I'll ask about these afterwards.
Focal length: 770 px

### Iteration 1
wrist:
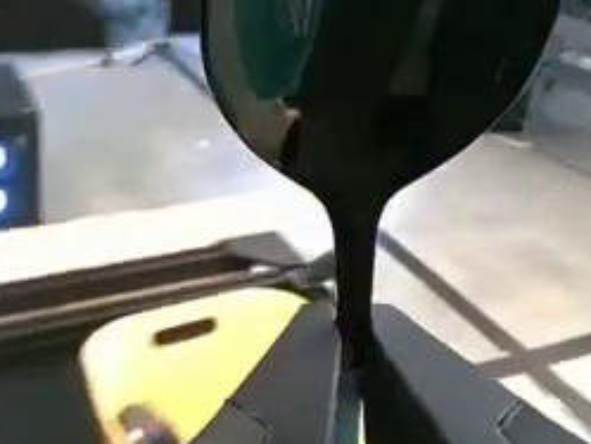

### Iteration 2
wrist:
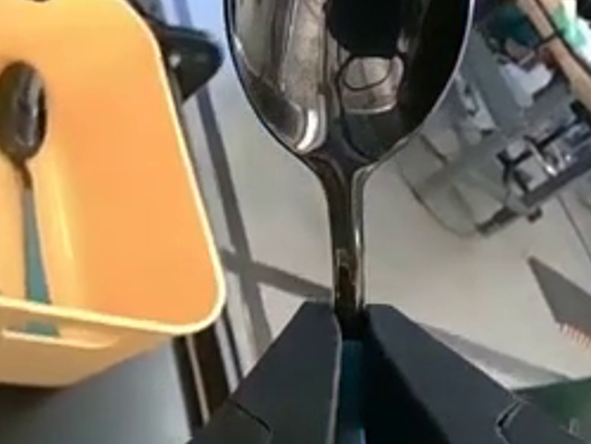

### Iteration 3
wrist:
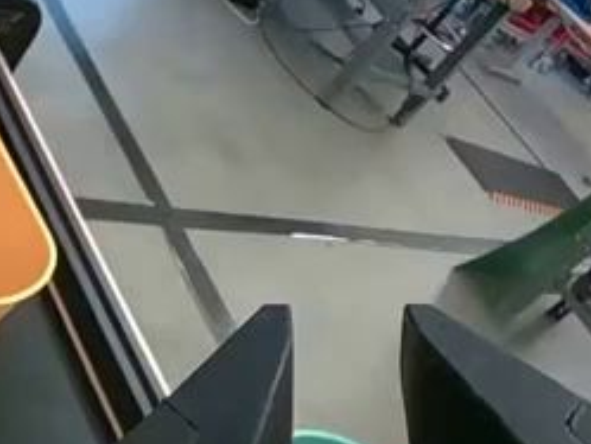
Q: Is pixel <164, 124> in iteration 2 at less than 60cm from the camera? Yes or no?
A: Yes
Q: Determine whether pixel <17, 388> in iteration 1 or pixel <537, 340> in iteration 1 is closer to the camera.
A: Pixel <17, 388> in iteration 1
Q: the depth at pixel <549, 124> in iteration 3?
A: About 550cm
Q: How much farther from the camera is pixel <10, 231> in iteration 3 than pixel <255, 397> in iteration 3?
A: About 25cm
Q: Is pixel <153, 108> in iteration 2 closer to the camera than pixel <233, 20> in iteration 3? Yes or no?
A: Yes
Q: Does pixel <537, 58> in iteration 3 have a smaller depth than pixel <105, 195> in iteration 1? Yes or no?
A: No
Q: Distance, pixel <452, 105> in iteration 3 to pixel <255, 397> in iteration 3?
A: About 457cm
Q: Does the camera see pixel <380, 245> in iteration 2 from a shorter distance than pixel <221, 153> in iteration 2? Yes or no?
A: No
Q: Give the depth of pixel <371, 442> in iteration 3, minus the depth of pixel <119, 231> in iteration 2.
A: 154cm
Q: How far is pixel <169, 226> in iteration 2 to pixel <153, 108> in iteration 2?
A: About 7cm
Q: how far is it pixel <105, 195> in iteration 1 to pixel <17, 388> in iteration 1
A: About 218cm
